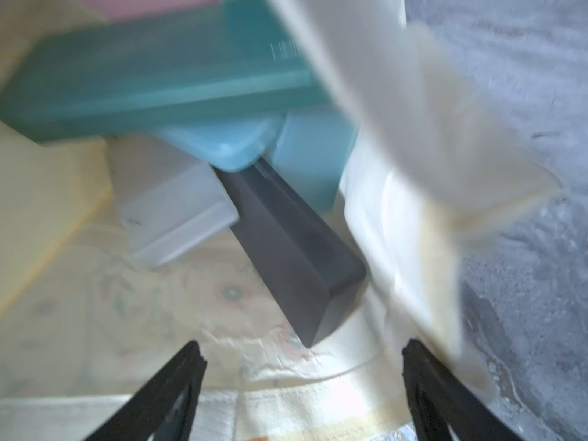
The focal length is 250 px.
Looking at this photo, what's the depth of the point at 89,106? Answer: 13.3 cm.
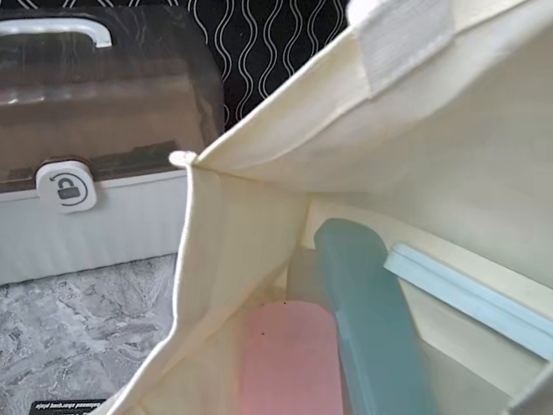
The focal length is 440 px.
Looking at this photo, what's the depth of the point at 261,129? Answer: 18.5 cm.
